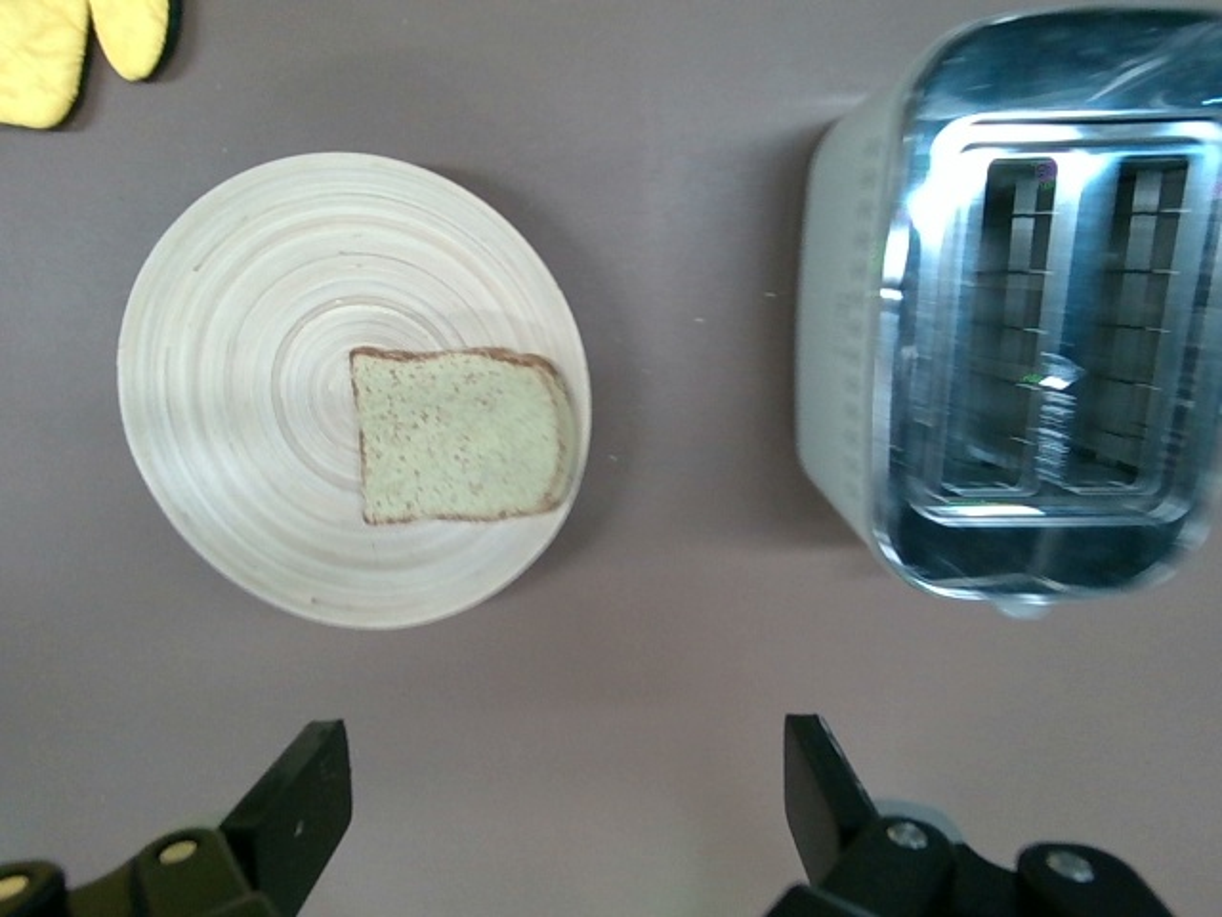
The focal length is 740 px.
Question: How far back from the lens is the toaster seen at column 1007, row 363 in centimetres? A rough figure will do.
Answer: 33 cm

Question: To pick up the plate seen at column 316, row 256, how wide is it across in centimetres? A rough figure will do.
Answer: 30 cm

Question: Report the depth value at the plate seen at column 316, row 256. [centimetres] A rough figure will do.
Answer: 46 cm

